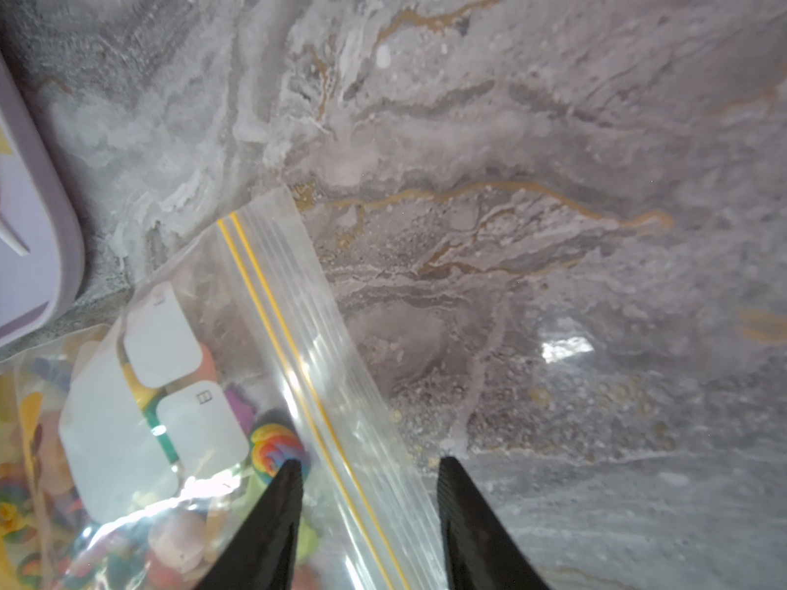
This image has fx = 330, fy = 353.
lateral gap from the jaws to the ziploc bag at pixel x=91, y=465 (inches; positive means right) ... -3.3
